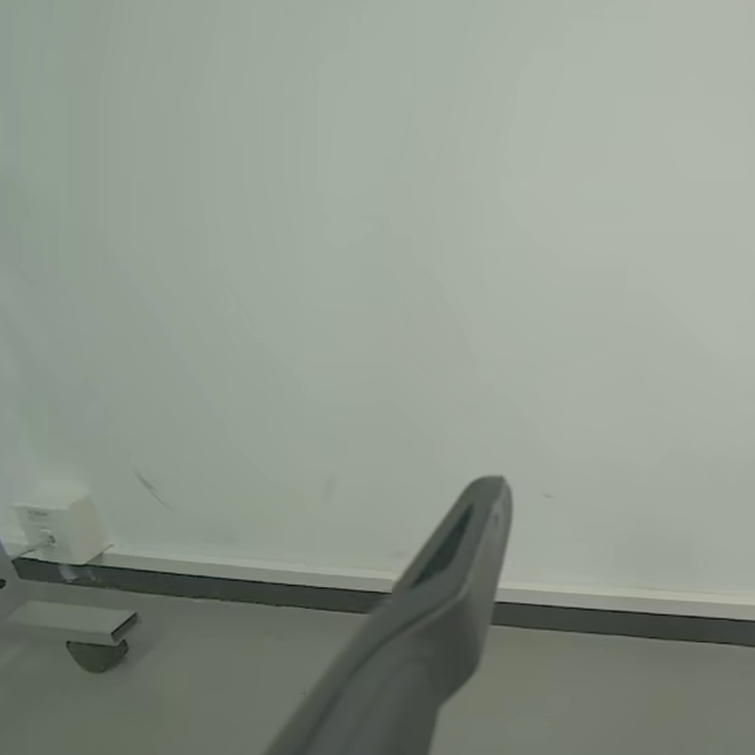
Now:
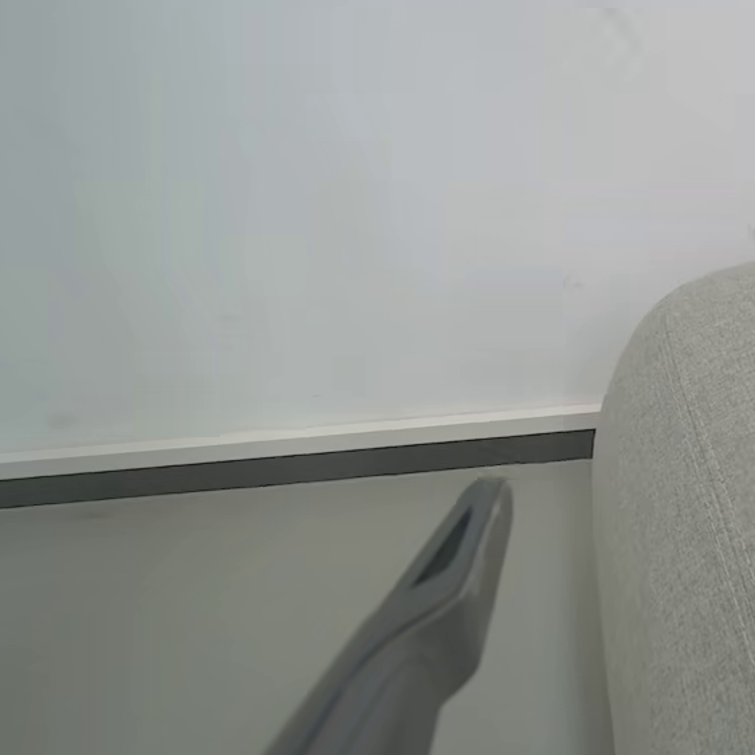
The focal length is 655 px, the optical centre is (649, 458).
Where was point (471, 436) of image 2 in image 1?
[719, 615]
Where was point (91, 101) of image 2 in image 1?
[507, 340]
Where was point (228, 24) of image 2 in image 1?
[612, 299]
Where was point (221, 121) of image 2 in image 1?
[590, 360]
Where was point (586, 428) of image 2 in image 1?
out of view
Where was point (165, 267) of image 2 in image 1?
[520, 454]
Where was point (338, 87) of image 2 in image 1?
[678, 343]
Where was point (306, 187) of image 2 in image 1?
[637, 408]
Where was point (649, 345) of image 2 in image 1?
out of view
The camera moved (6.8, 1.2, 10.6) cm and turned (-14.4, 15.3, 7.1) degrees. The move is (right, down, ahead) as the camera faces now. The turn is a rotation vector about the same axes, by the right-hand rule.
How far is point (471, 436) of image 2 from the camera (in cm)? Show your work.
Match in image 1: (719, 615)
Lens distortion: small
Corrected for the turn = (719, 615) rotated by (14.4, -15.3, -7.1) degrees = (551, 449)
Parallax in x = 551 − 471 = 80 px
Pixels from centre = 551 − 649 = -98 px
Depth = (focal length × move right − pixels from centre × move ahead) / parallax = (655 × 6.8 − (-98) × 10.6) / 80 = (4454 − (-1038.8)) / 80 = 5492.8 / 80 = 68.7 cm
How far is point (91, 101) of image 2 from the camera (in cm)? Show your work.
Match in image 1: (507, 340)
Lens distortion: too large to triangulate
Depth by eye ≈ 45.2 cm
